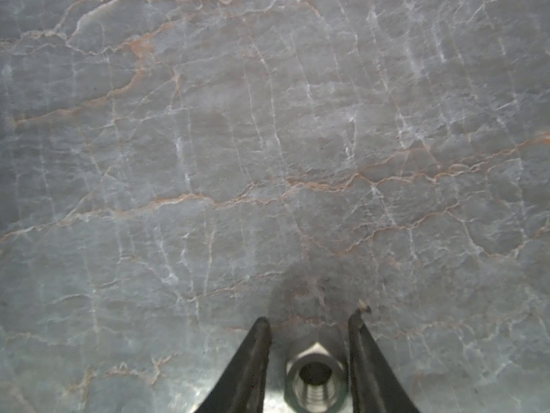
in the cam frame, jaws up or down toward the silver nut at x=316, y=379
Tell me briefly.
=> I'd say down.
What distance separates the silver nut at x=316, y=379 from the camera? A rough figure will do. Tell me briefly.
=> Maybe 4 inches.
